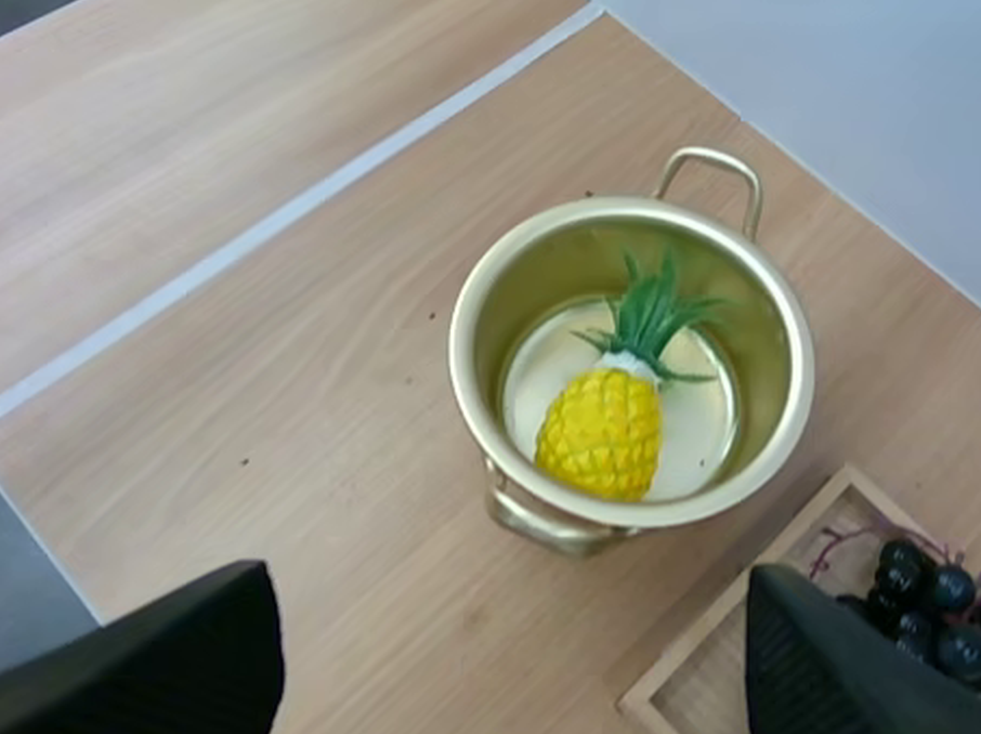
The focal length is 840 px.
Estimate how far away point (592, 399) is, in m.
0.385
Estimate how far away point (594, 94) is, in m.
0.538
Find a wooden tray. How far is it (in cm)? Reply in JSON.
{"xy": [685, 700], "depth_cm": 37.7}
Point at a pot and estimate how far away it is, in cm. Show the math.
Location: (561, 260)
Edge pixels: (462, 411), (796, 298)
Span in the image = √((796 − 462)² + (411 − 298)²) = 353 px
Actual span ≈ 16.4 cm
Depth = focal length × actual span ÷ span in the image = 840 × 16.4 ÷ 353 = 39.0 cm
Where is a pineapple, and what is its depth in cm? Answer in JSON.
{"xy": [605, 429], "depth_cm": 37.7}
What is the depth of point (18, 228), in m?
0.459
